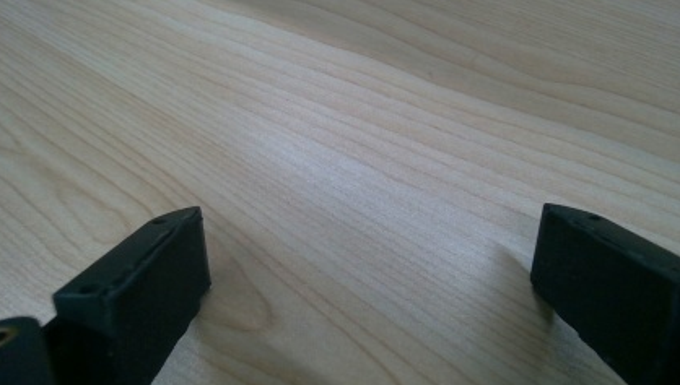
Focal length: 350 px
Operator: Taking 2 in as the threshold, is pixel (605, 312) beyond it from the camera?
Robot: Yes
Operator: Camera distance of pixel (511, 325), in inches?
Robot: Looks like 3.7 in.
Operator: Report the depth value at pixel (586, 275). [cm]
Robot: Its depth is about 7.1 cm.
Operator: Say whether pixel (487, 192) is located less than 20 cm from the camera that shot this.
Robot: Yes
